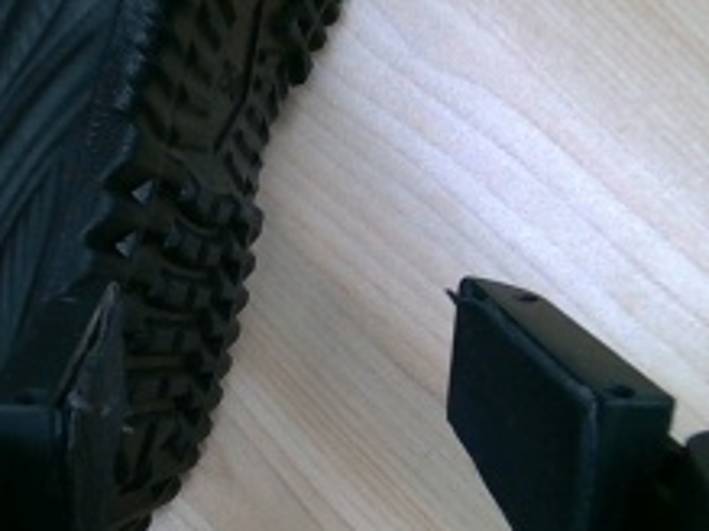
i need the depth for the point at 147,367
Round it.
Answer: Its depth is about 13 cm.
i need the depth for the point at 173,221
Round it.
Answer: Its depth is about 13 cm.
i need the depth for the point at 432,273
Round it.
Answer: Its depth is about 20 cm.
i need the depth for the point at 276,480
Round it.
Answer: Its depth is about 19 cm.
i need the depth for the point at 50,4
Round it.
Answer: Its depth is about 11 cm.
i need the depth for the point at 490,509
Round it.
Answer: Its depth is about 19 cm.
